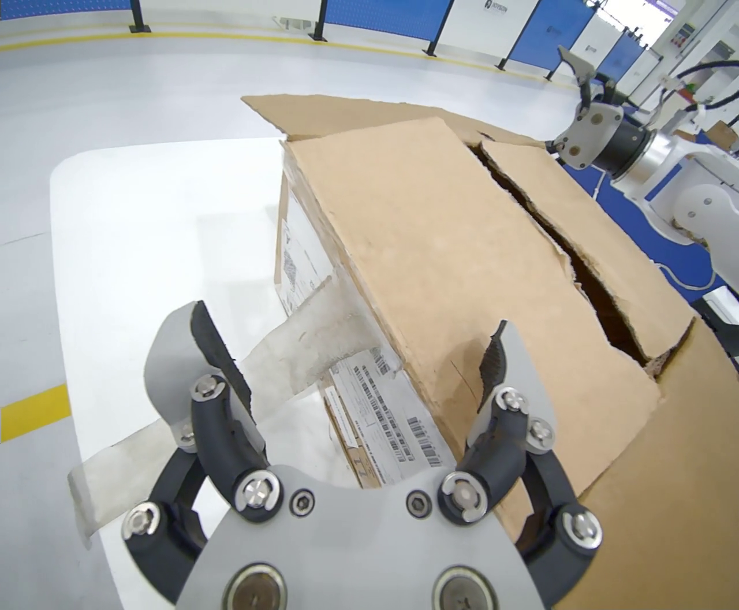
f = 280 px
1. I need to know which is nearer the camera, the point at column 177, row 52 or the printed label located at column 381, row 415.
the printed label located at column 381, row 415
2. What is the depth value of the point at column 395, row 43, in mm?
2740 mm
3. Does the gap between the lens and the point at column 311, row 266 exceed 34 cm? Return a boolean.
false
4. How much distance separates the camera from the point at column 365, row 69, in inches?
91.1 in
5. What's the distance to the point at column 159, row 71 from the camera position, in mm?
1532 mm
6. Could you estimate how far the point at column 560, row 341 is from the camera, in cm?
14.1 cm
